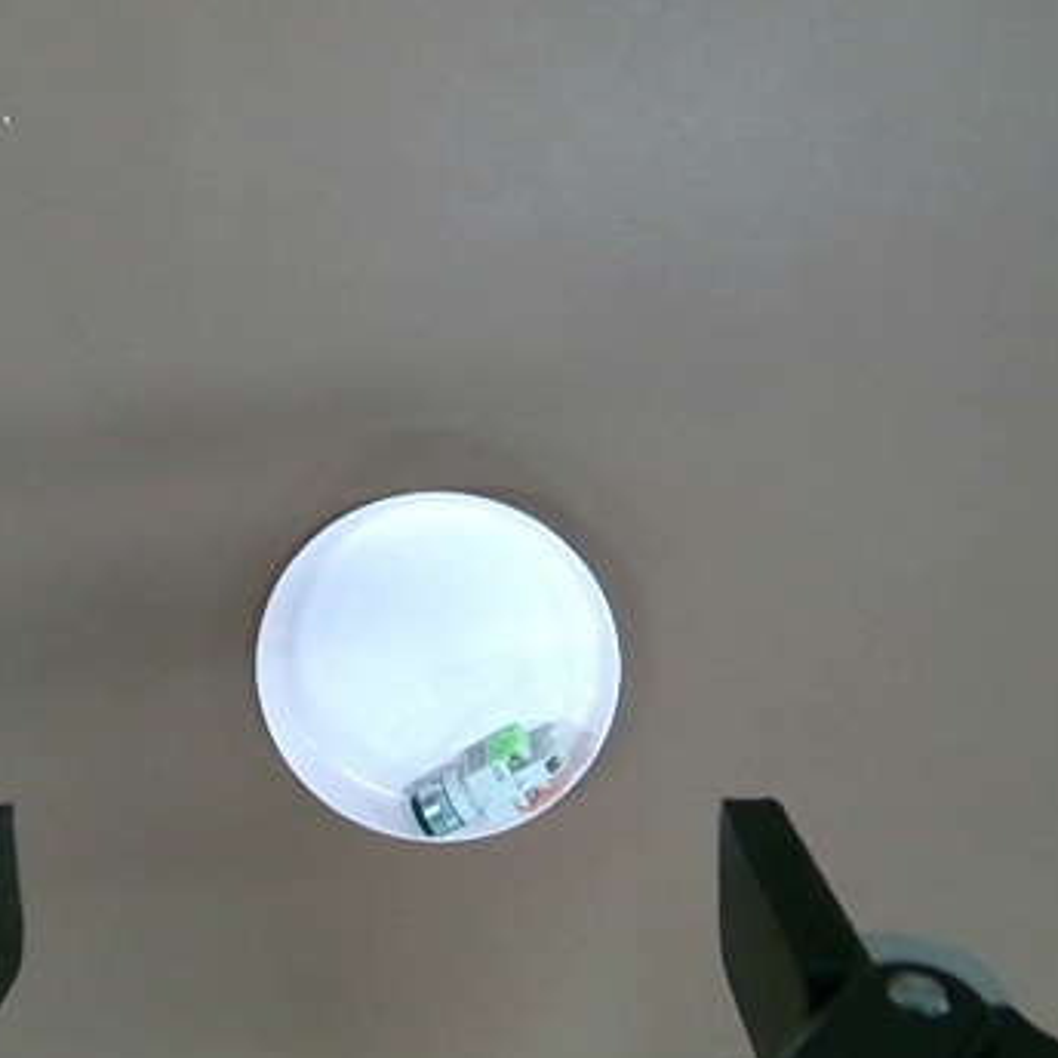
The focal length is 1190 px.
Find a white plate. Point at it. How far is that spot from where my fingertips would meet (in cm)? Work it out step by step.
Where the fingertips would meet: at (368, 825), depth ≈ 16.4 cm
White plate: at (435, 619), depth ≈ 61.2 cm
Forward = object depth - fingertip depth = 61.2 - 16.4 = 44.8 cm
Right of the fingertips ≈ 0.5 cm
Down from the fingertips ≈ 5.7 cm
Straight-line distance = sqrt(forward^2 + right^2 + down^2) = sqrt(44.8^2 + 0.5^2 + 5.7^2) = 45.2 cm
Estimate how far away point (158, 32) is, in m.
0.583
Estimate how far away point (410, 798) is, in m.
0.619
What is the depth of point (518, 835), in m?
0.630
